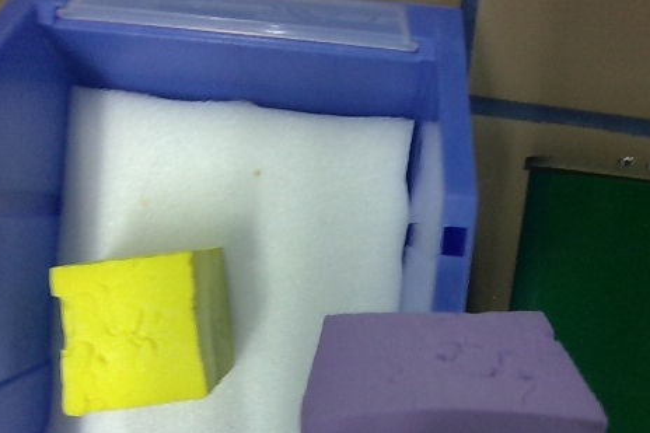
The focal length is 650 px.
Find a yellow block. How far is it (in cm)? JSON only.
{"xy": [146, 320], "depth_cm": 26.3}
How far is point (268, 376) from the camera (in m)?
0.33
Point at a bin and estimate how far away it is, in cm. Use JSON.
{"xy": [164, 39], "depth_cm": 28.4}
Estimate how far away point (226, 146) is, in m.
0.32
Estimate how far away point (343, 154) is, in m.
0.32
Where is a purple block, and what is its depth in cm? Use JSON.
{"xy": [454, 426], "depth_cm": 12.5}
